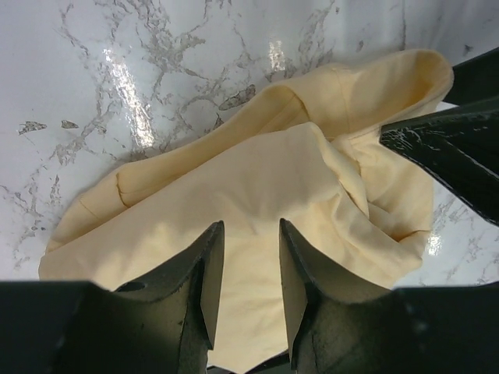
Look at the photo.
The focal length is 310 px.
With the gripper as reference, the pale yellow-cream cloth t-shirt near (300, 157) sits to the right.
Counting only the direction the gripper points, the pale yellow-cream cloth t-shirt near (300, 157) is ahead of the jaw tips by 1.2 in.
